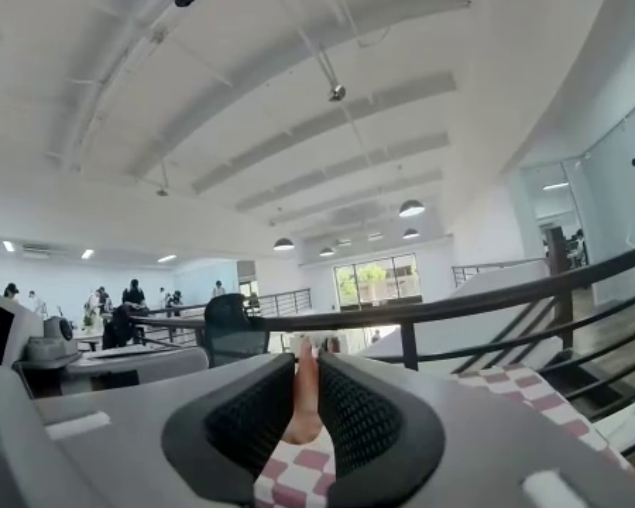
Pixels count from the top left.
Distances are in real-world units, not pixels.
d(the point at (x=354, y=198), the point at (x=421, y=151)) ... 1.97 m
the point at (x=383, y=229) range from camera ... 5.88 m
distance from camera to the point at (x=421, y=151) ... 3.77 m
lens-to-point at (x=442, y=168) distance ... 4.53 m
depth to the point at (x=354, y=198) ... 5.28 m
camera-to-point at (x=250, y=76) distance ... 1.99 m
